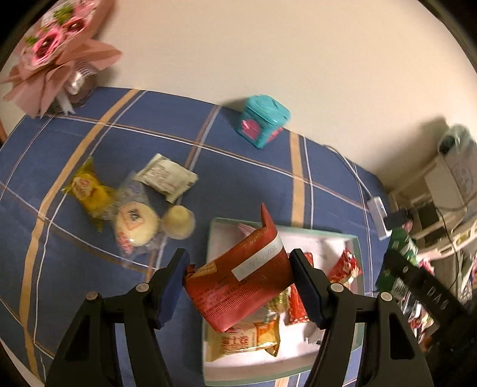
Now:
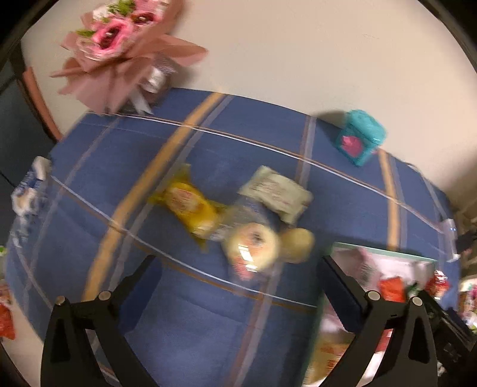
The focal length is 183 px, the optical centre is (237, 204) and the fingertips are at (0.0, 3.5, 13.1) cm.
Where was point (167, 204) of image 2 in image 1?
[74, 192]
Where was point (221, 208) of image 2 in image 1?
[112, 192]
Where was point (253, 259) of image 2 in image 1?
[130, 233]
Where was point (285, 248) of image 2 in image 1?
[164, 224]
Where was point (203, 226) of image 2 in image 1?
[97, 208]
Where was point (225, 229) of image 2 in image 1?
[112, 208]
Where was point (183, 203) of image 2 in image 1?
[83, 190]
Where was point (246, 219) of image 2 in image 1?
[126, 199]
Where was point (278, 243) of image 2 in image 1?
[157, 219]
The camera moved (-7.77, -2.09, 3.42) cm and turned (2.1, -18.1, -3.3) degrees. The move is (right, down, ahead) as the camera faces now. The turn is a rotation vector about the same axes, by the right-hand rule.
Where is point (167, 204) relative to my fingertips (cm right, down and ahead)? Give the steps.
Same point in image 1: (74, 192)
Lens distortion: too large to triangulate
Estimated depth ≈ 20.4 cm
Right of the camera ≈ -8.1 cm
Down from the camera ≈ 0.0 cm
From the fingertips = (right, down, depth) - fingertips = (-8.1, 0.0, 20.4) - (0.0, 3.5, 13.1) = (-8.1, -3.5, 7.3) cm
Would the fingertips close on that exact spot? no
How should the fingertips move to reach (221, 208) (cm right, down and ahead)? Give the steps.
Same point in image 1: (112, 192)
Lens distortion: too large to triangulate
Estimated depth ≈ 21.4 cm
Right of the camera = (x - centre x) * depth / focal length = (221 - 237) * 21.4 / 183 = -1.9 cm
Down from the camera = (y - centre y) * depth / focal length = (208 - 204) * 21.4 / 183 = 0.5 cm
From the fingertips = (right, down, depth) - fingertips = (-1.9, 0.5, 21.4) - (0.0, 3.5, 13.1) = (-1.9, -3.0, 8.3) cm
Would the fingertips close on that exact spot? no
